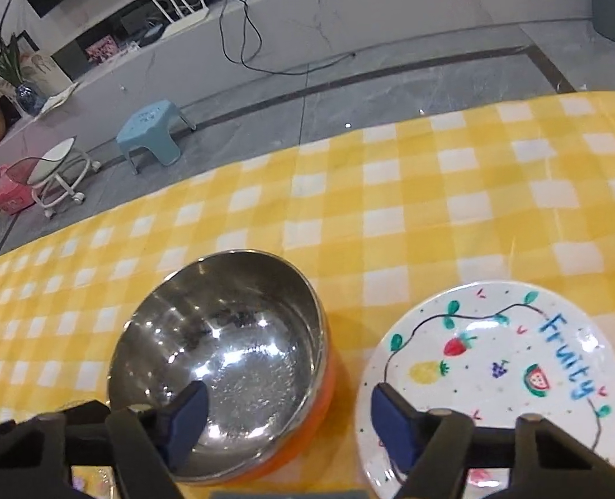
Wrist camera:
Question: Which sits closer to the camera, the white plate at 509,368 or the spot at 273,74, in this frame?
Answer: That would be the white plate at 509,368.

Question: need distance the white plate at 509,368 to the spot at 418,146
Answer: Somewhere around 0.20 m.

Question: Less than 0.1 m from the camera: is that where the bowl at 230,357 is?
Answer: no

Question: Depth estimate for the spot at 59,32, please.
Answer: Roughly 1.49 m.

